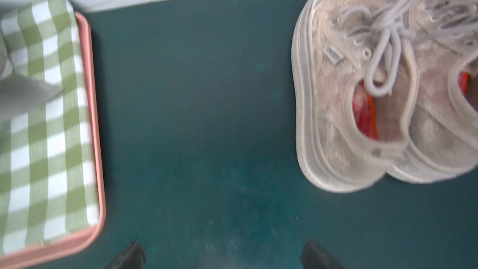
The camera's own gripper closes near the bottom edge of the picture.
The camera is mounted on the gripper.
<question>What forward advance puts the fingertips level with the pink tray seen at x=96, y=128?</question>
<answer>0.155 metres</answer>
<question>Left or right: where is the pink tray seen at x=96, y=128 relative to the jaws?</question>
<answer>left</answer>
